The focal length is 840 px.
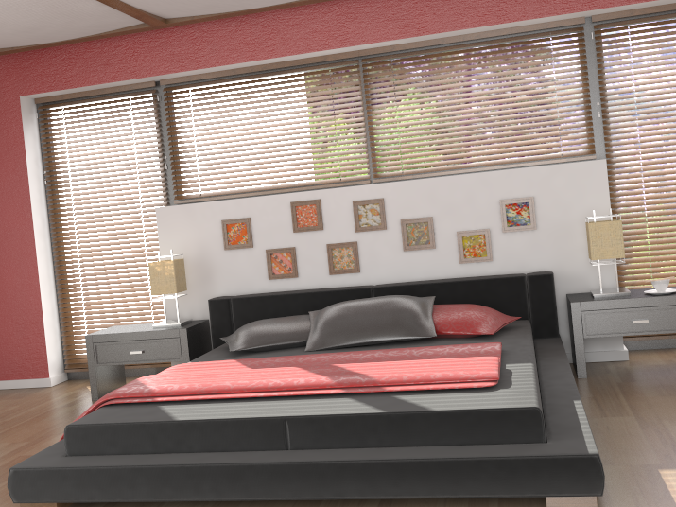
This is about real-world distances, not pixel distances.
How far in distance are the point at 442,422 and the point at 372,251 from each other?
243 cm

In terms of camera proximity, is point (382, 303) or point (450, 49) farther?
point (450, 49)

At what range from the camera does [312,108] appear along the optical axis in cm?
567

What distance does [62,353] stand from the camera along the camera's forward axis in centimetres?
619

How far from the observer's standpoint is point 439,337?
4.59m

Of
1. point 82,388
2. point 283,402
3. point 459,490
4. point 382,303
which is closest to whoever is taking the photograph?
point 459,490

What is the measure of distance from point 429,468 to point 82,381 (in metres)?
3.88

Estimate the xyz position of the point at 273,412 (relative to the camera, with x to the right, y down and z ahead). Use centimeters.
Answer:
(-25, 61, 321)

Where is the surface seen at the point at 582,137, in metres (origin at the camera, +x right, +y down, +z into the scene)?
(1.53, -0.73, 5.30)

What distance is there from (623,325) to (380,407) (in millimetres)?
2062

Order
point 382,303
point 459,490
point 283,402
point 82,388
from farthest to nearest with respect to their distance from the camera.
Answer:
1. point 82,388
2. point 382,303
3. point 283,402
4. point 459,490

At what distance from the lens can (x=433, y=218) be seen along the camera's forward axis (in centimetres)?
526

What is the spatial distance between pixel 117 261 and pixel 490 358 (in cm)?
331

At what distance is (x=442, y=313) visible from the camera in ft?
15.3

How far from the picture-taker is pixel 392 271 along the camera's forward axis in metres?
5.33

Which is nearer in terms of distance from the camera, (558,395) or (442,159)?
(558,395)

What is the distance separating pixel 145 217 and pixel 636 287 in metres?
3.33

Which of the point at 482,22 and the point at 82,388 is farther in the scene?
the point at 82,388

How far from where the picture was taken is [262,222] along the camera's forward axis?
5486mm

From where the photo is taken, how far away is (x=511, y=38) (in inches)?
211

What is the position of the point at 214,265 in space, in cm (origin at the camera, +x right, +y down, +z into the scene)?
(-83, 8, 557)

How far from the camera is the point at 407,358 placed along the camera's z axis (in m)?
3.93

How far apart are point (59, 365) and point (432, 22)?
142 inches
